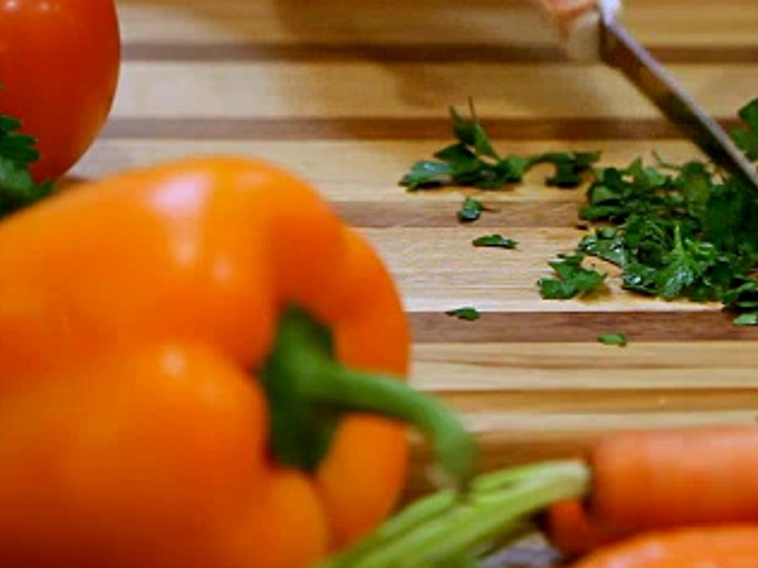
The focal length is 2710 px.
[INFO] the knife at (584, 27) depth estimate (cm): 76.1
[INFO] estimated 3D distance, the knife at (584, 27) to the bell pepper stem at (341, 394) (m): 0.216
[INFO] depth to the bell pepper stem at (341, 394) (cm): 56.9
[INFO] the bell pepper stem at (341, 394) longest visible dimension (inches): 1.9
